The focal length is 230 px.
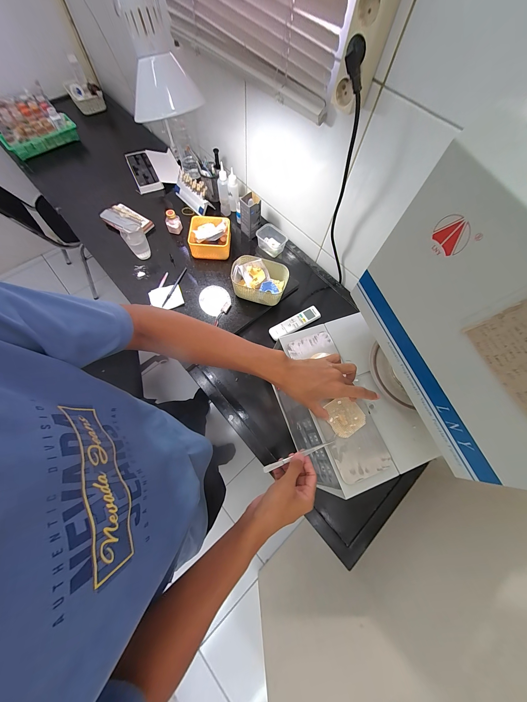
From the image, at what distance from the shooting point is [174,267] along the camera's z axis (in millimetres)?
820

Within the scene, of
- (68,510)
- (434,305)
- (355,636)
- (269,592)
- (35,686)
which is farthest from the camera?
(269,592)

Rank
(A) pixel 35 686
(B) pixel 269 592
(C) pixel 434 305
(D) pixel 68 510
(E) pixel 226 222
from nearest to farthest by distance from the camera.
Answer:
(A) pixel 35 686, (D) pixel 68 510, (C) pixel 434 305, (E) pixel 226 222, (B) pixel 269 592

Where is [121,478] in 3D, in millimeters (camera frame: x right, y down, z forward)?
(-168, 151, 274)

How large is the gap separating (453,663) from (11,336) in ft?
2.523

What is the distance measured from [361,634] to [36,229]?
1926mm

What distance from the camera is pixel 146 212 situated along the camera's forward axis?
993 mm

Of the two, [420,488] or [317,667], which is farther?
[420,488]

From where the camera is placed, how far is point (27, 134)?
1012mm

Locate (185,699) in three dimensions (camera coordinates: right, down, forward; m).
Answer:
(-0.358, 1.595, 1.056)

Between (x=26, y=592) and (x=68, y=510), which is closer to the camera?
(x=26, y=592)

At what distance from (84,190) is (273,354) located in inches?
53.18

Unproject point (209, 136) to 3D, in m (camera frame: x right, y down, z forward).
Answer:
(-0.226, -0.900, 0.970)

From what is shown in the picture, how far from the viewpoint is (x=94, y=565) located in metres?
0.203

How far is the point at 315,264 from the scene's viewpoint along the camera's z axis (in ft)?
2.836

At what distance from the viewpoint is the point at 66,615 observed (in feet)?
0.563

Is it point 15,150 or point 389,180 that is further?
point 15,150

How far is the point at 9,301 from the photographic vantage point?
0.704 ft

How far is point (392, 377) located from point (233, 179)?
0.863 m

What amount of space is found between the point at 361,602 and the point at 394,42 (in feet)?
3.862

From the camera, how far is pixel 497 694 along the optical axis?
1.046 feet

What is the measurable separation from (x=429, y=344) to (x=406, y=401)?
0.186 metres

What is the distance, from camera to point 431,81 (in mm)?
392
